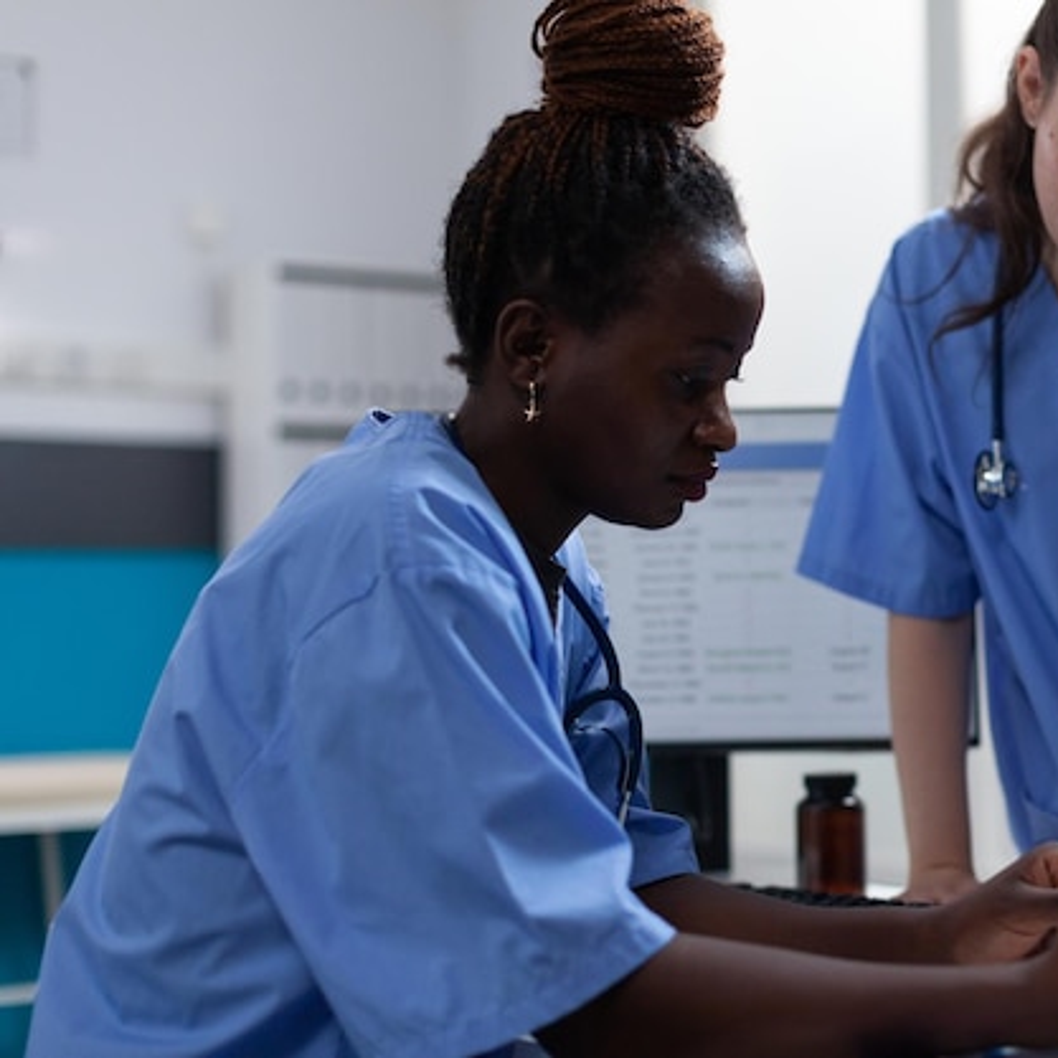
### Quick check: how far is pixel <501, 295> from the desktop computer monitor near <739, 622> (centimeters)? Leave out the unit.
127

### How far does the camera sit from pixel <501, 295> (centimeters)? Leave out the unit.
216

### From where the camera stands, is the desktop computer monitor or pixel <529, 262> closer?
pixel <529, 262>

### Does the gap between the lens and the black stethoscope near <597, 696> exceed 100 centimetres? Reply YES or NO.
YES

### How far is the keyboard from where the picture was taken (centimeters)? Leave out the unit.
251

